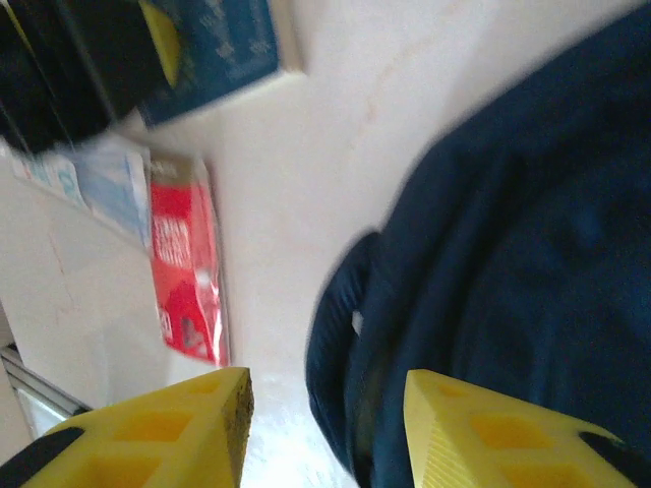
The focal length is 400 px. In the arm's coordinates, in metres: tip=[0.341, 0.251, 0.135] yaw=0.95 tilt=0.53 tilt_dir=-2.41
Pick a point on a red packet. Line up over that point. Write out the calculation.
Red packet: at (183, 264)
Where the gripper would land: (406, 295)
Gap right in the picture ≈ -0.188 m
Gap up in the picture ≈ -0.051 m (measured parallel to the ground, though from here the point appears above the landing spot)
Picture right, in the arm's axes = (cos(yaw), sin(yaw)) = (cos(0.95), sin(0.95)) = (0.582, 0.813)
Picture up, in the arm's axes = (-sin(yaw), cos(yaw)) = (-0.813, 0.582)
Move = gap right × picture right + gap up × picture up = -0.188 × (0.582, 0.813) + (-0.051) × (-0.813, 0.582) = (-0.068, -0.183) m
Goal = tip + move = (0.341, 0.251) + (-0.068, -0.183) = (0.273, 0.068) m
Length of the move = √((-0.068)² + (-0.183)²) = 0.195 m
Lined up before the move (within 0.02 m)? 0.195 ≥ 0.02, so no
